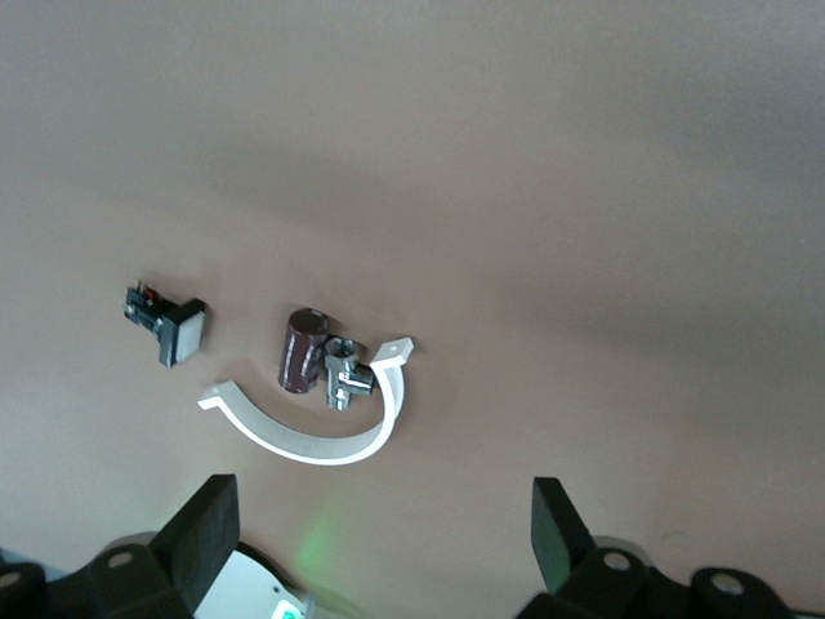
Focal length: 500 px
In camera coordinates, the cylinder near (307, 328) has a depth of 35 centimetres.
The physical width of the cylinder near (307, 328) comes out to 3 centimetres.
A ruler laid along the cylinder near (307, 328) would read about 6 centimetres.
